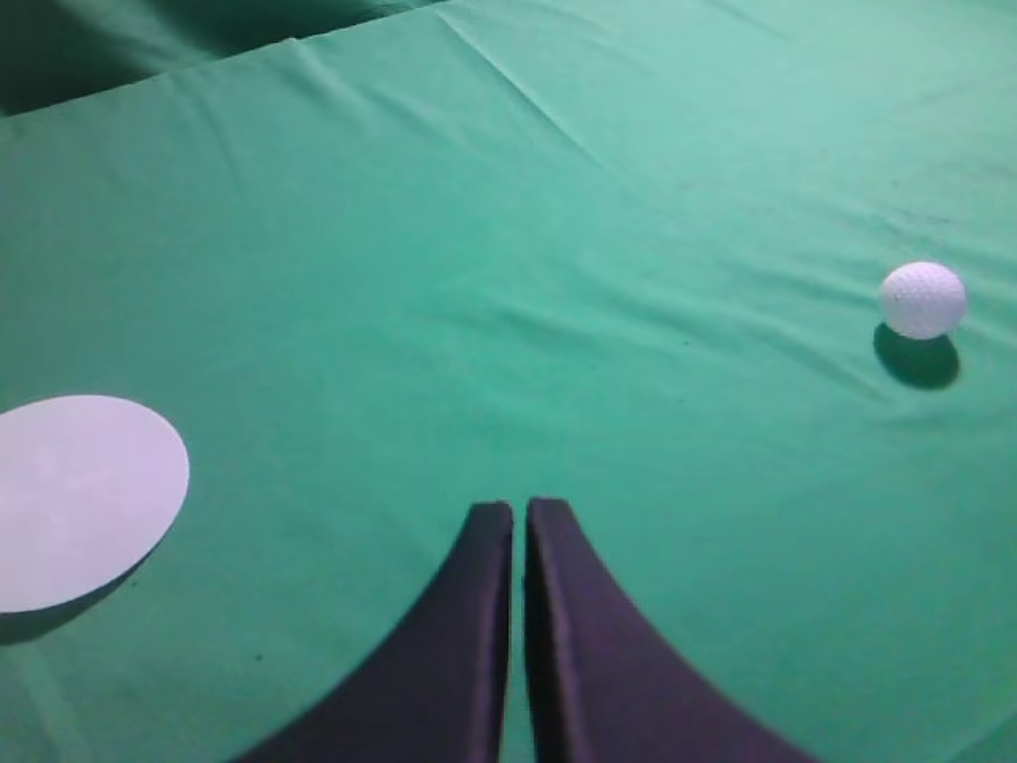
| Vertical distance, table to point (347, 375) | 0 cm |
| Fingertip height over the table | 20 cm |
